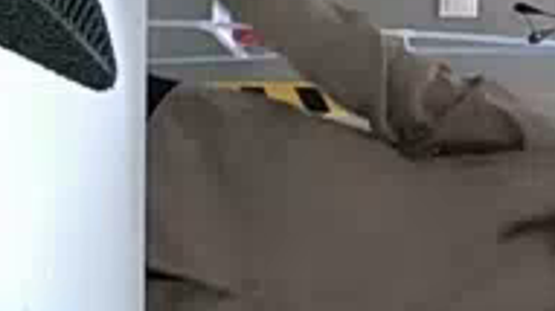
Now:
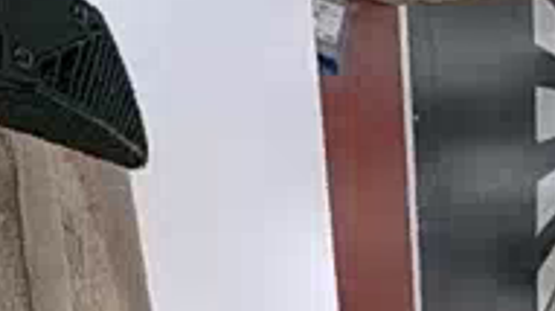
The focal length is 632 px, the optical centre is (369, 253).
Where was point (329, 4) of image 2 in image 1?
hidden
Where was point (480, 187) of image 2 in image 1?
out of view
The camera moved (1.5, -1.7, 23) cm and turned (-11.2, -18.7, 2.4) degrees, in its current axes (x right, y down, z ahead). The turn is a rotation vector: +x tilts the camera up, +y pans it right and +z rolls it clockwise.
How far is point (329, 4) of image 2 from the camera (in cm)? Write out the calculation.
Same point in image 1: hidden, so can't triangulate
Estimated depth ≈ 186.0 cm
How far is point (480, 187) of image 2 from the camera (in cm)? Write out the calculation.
Same point in image 1: out of view, so can't triangulate
Estimated depth ≈ 431.3 cm
